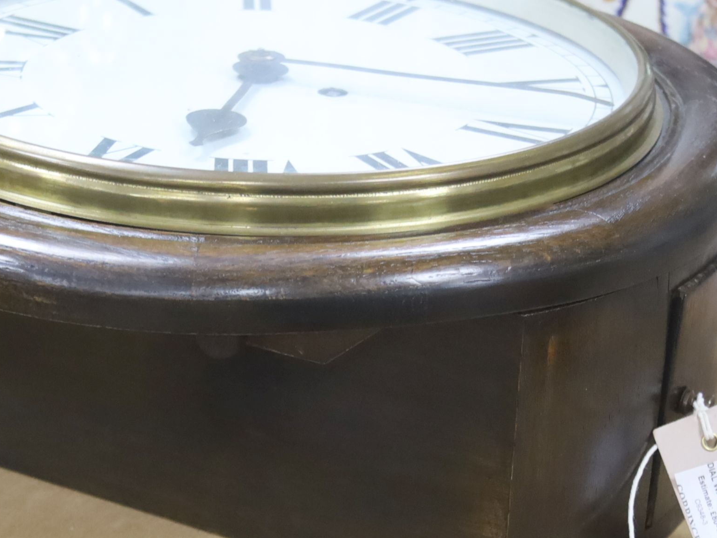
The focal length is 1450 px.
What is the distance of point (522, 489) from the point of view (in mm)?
729

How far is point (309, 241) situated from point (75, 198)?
0.12 m

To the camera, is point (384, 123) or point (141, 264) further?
point (384, 123)

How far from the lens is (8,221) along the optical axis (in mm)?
695

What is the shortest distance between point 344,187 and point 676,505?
313 mm

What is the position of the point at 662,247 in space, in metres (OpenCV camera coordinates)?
(0.15, -0.01, 0.72)

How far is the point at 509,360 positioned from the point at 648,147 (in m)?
0.16

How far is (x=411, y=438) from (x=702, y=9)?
755 millimetres

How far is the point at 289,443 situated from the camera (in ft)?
2.50

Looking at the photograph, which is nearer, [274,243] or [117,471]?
[274,243]

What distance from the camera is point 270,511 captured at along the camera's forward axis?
79 cm

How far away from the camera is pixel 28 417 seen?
2.71 feet

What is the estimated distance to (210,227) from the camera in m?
0.69

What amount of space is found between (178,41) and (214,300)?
1.02 ft

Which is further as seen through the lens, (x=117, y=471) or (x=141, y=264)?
(x=117, y=471)

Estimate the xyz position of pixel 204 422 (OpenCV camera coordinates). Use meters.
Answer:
(-0.08, 0.08, 0.77)

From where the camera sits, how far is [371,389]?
730 millimetres

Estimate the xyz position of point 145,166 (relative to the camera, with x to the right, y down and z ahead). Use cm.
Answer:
(-10, -5, 69)

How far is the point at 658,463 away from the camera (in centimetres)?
80

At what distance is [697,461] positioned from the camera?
2.55ft

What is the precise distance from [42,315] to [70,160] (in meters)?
0.08
